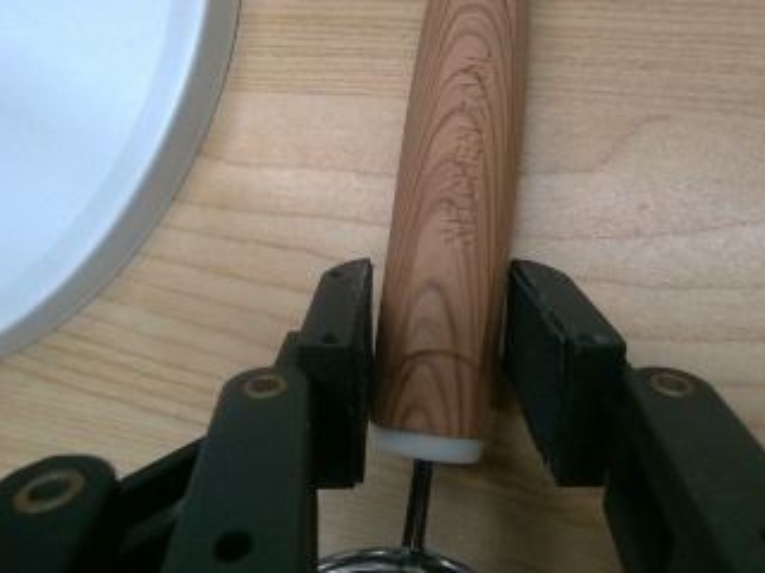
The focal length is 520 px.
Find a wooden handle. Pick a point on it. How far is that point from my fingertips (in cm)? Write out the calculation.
Where the fingertips would meet: at (450, 316), depth ≈ 11.2 cm
Wooden handle: at (443, 287), depth ≈ 8.3 cm
Forward = object depth - fingertip depth = 8.3 - 11.2 = -2.9 cm
Right of the fingertips ≈ -0.3 cm
Down from the fingertips ≈ -0.6 cm
Total distance = √(forward² + right² + down²) = √((-2.9)² + (-0.3)² + (-0.6)²) = 3.0 cm
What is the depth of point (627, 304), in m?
0.106
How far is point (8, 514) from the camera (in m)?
0.052
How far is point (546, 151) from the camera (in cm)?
11.3
